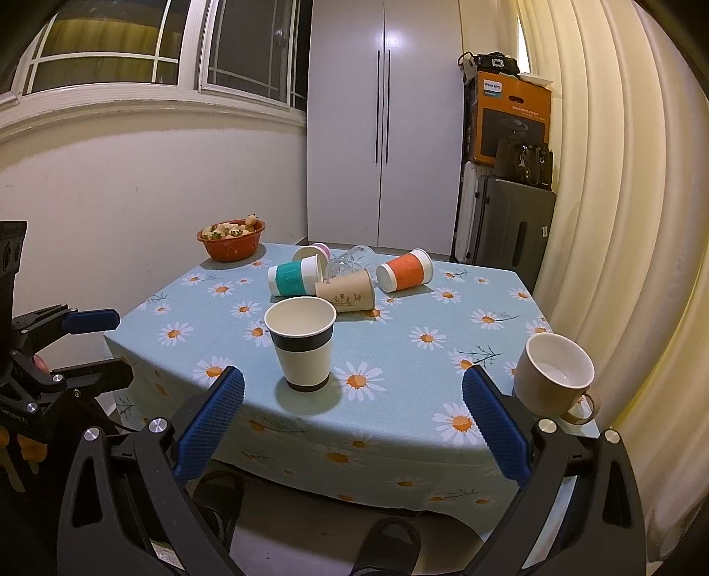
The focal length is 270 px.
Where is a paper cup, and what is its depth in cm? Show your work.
Pixel: (299, 324)
Edge pixels: (293, 297), (325, 384)
Apparent size = √((325 - 293)² + (384 - 297)²) = 93 px
Actual size ≈ 10.6 cm
Depth = focal length · actual size / apparent size = 270 · 10.6 / 93 = 30.8 cm
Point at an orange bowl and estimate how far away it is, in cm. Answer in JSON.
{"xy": [230, 248], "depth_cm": 59.7}
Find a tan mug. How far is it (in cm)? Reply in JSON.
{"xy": [555, 395], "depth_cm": 20.9}
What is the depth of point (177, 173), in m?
0.73
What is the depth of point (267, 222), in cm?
141.6
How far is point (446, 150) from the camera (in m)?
1.42
